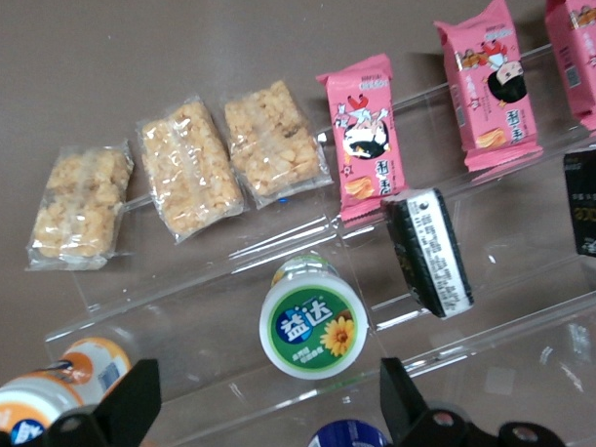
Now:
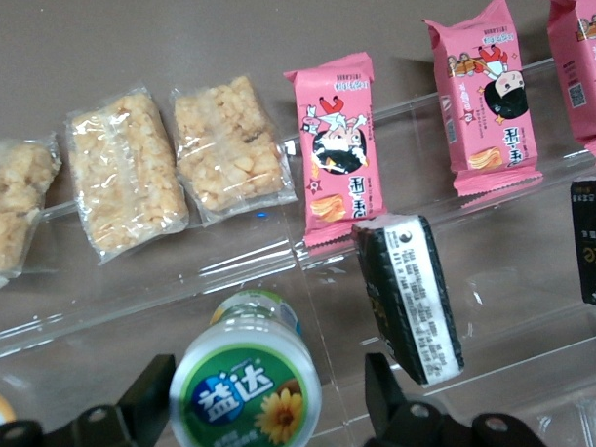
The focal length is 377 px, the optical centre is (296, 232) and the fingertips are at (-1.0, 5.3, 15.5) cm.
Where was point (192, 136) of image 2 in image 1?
[242, 134]
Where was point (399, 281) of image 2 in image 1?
[420, 239]
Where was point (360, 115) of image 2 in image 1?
[382, 109]
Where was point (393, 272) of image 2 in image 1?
[415, 233]
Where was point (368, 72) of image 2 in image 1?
[387, 71]
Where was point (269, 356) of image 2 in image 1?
[328, 293]
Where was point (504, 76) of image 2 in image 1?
[505, 66]
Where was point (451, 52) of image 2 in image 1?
[457, 49]
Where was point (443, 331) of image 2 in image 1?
[456, 275]
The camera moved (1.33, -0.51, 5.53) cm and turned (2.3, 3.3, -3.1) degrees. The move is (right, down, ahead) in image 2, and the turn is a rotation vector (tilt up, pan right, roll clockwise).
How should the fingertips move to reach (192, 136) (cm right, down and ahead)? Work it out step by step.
In image 1: (242, 134)
Lens distortion: small
With the camera's turn undone = (242, 134) rotated by (-2.3, -3.3, 3.1) degrees = (225, 146)
Disparity in x = 225 − 192 = 33 px
Pixels from centre = 225 − 296 = -71 px
Depth = (focal length × move right − pixels from centre × move ahead) / disparity = (377 × 1.33 − (-71) × 5.53) / 33 = (501.41 − (-392.63)) / 33 = 894.04 / 33 = 27.1 cm
Right of the camera = (x − centre x) × depth / focal length = (192 − 296) × 27.1 / 377 = -7.5 cm
Down from the camera = (y − centre y) × depth / focal length = (136 − 232) × 27.1 / 377 = -6.9 cm
Offset = (right, down, depth) − fingertips = (-7.5, -6.9, 27.1) − (-1.0, 5.3, 15.5) = (-6.5, -12.2, 11.6) cm
Is that point where the fingertips would close? no
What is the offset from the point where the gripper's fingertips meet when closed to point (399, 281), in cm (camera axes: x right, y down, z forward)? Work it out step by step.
In image 1: (420, 239)
Lens distortion: small
With the camera's turn undone = (420, 239) rotated by (-2.3, -3.3, 3.1) degrees = (396, 260)
Disparity in y = 260 − 281 = -21 px
Pixels from centre = 260 − 232 = 28 px
Depth = (focal length × move down − pixels from centre × move ahead) / disparity = (377 × (-0.51) − 28 × 5.53) / (-21) = (-192.27 − 154.84) / (-21) = -347.11 / (-21) = 16.5 cm
Right of the camera = (x − centre x) × depth / focal length = (399 − 296) × 16.5 / 377 = 4.5 cm
Down from the camera = (y − centre y) × depth / focal length = (281 − 232) × 16.5 / 377 = 2.1 cm
Offset = (right, down, depth) − fingertips = (4.5, 2.1, 16.5) − (-1.0, 5.3, 15.5) = (5.5, -3.2, 1.0) cm
Is that point where the fingertips would close? no
